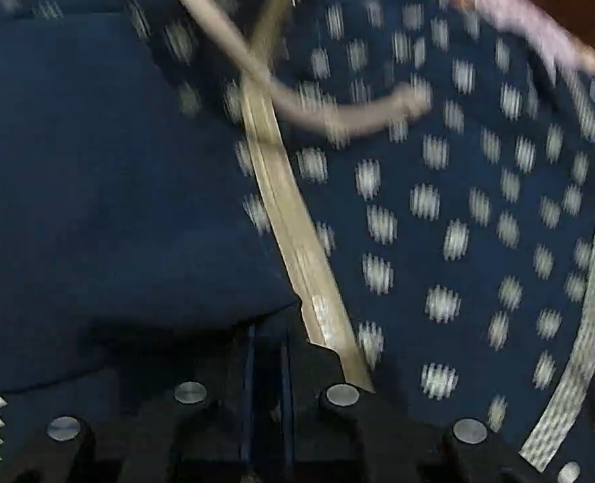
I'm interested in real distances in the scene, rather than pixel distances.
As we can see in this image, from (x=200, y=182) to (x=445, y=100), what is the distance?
0.376ft

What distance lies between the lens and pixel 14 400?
0.104 metres

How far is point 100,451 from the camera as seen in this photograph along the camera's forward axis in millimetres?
63

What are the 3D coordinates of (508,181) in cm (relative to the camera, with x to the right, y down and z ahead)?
(9.4, -2.5, 16.3)

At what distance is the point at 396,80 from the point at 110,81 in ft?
0.392

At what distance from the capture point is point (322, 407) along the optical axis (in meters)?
0.078

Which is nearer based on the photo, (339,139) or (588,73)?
(339,139)

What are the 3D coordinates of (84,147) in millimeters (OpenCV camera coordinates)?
(-70, -30, 119)

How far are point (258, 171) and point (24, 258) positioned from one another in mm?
87

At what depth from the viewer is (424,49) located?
17.6 centimetres

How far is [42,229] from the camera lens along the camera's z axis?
0.112 metres

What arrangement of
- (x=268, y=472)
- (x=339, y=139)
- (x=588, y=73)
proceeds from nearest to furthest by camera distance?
(x=268, y=472) → (x=339, y=139) → (x=588, y=73)

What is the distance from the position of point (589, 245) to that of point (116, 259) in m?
0.200

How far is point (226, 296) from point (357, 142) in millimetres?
81

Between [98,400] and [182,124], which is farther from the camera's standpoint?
[182,124]

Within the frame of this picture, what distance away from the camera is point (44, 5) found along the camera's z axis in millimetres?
105

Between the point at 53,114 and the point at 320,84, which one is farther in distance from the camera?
the point at 320,84

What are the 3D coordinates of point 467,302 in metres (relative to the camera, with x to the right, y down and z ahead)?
(0.061, 0.022, 0.138)

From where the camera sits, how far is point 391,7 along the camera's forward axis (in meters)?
0.181

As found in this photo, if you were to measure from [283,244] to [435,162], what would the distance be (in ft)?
0.240

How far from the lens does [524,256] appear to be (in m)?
0.150

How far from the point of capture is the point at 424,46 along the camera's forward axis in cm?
17.6

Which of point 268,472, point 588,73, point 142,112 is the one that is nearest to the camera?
point 268,472
